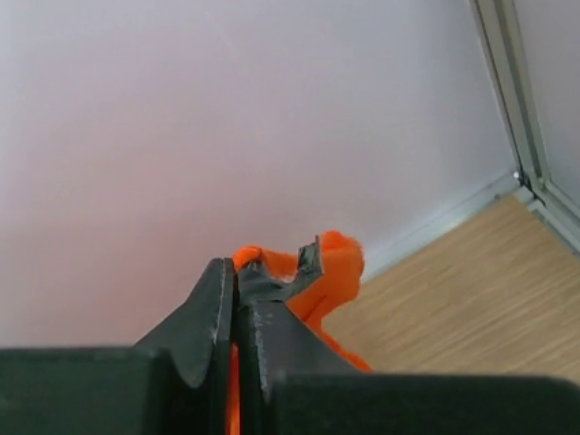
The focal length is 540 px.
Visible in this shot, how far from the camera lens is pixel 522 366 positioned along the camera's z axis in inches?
24.88

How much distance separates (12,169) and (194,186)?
7.76 inches

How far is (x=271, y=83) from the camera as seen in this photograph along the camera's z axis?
56.8 centimetres

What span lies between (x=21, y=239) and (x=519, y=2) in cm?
58.6

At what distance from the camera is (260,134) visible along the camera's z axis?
60.6cm

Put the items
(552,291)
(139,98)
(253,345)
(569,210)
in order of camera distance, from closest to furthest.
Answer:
1. (253,345)
2. (139,98)
3. (552,291)
4. (569,210)

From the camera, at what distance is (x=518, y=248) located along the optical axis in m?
0.710

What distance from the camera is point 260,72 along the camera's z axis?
55.4cm

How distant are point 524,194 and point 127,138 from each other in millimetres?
542

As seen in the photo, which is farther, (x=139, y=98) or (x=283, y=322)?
(x=139, y=98)

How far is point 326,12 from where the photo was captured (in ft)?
1.760

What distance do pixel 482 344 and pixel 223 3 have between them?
0.491m

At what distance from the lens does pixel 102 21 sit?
46.3 cm

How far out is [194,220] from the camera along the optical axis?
0.655 meters

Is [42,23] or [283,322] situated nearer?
[283,322]

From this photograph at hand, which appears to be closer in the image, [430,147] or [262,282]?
[262,282]

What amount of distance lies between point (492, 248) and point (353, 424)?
74.3 cm

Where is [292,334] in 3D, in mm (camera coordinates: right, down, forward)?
(0, 20, 93)

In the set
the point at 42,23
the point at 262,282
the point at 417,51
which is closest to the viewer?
the point at 262,282

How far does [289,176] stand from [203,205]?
0.111 m

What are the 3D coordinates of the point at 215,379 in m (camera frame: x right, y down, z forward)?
(-0.010, 0.022, 0.071)

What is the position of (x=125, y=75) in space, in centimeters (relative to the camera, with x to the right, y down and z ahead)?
(-16.0, -13.8, 50.4)

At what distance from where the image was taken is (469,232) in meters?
0.755
